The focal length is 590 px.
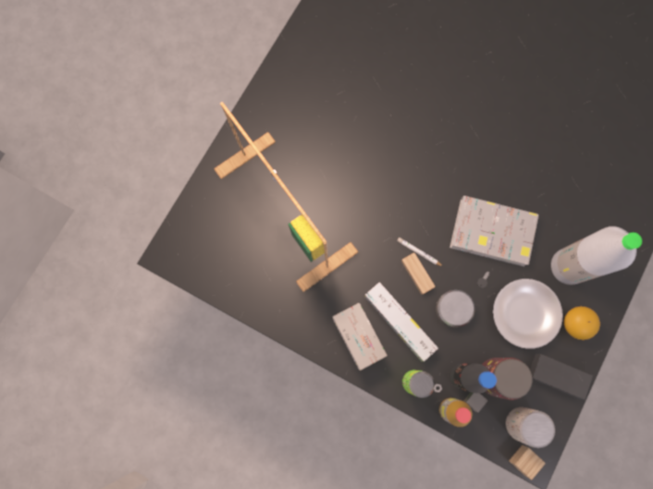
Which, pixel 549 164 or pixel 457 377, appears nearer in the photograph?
pixel 457 377

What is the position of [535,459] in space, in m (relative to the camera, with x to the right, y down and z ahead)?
(0.454, 0.467, 1.275)

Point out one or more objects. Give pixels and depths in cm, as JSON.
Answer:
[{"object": "can", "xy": [530, 427], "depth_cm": 122.8}, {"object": "box", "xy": [400, 322], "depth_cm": 134.2}, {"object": "block", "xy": [475, 401], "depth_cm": 131.3}, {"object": "bowl", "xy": [527, 313], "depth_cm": 137.8}]

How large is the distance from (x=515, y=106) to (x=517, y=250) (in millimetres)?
376

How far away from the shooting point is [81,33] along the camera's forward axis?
251.2 cm

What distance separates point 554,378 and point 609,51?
0.847m

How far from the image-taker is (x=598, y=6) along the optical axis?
1.531 m

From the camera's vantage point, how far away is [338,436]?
2.185 meters

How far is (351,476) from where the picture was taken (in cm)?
215.8

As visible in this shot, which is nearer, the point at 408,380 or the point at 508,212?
the point at 408,380

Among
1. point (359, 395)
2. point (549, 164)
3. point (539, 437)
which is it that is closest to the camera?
point (539, 437)

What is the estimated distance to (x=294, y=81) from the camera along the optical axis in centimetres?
150.2

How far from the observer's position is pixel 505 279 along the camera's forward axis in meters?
1.398

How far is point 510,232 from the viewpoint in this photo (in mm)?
1388

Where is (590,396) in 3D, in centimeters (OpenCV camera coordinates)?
(98.9, 56.8, 219.7)

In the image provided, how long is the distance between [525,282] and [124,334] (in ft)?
5.058

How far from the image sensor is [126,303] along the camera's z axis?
7.521 feet

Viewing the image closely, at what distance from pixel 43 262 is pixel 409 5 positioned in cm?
167.7
